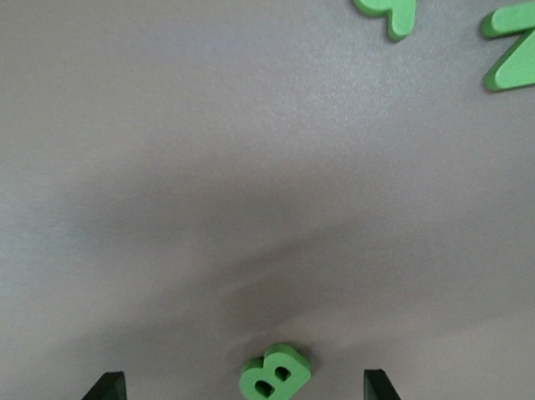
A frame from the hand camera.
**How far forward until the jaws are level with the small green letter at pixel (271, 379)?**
27 millimetres

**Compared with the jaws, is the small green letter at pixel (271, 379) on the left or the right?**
Right

